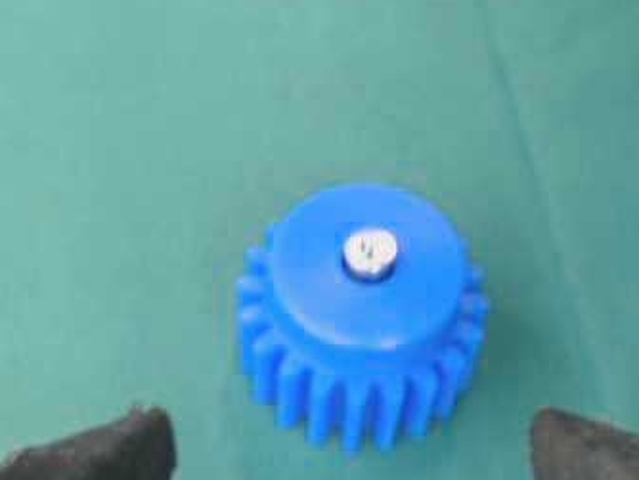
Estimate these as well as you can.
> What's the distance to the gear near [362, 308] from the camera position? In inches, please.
It's roughly 11.8 inches from the lens.
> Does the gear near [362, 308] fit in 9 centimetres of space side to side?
Yes.
